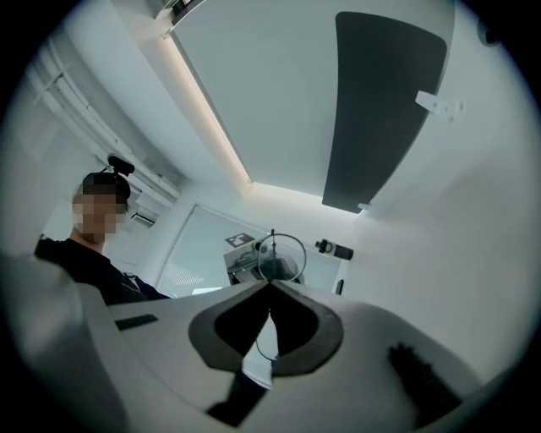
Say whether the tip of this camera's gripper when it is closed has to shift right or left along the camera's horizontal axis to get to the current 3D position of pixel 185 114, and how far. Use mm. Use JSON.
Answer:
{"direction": "left", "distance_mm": 462}

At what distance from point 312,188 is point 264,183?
0.45 meters

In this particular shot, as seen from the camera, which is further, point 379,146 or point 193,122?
point 193,122

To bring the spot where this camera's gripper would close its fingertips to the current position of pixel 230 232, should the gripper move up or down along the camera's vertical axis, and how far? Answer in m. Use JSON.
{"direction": "down", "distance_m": 0.105}

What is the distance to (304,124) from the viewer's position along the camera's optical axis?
500 millimetres

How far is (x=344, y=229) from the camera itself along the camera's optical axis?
2.842ft

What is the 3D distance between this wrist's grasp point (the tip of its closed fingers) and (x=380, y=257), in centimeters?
45.3

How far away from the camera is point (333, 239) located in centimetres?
86.5

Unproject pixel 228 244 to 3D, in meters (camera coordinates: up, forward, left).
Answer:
(-0.057, 0.243, 0.087)

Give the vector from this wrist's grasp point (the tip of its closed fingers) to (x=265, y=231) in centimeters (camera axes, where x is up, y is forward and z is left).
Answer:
(-7.4, 95.1, 5.5)

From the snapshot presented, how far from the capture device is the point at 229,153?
35.13 inches

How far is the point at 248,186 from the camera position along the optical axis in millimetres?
1245

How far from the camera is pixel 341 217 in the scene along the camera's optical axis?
0.90 meters

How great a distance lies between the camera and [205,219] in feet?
4.22

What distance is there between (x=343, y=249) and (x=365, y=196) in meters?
0.31

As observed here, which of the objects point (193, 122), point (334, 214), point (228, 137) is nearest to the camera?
point (193, 122)

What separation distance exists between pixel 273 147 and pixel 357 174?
49.7 cm

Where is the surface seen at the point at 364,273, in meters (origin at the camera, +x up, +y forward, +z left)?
(-0.230, 0.421, -0.369)

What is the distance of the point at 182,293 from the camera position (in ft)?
3.48

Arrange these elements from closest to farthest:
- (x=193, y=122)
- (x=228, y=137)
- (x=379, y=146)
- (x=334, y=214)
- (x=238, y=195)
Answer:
(x=379, y=146)
(x=193, y=122)
(x=228, y=137)
(x=334, y=214)
(x=238, y=195)

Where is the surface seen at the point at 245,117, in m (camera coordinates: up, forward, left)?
(0.525, 0.571, 0.143)

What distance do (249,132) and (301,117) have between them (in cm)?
32.7

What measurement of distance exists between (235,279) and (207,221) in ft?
4.03

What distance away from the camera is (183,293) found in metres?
1.06

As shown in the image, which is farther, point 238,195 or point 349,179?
point 238,195

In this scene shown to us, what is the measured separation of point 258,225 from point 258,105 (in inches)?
32.97

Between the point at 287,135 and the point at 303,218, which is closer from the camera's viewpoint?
the point at 287,135
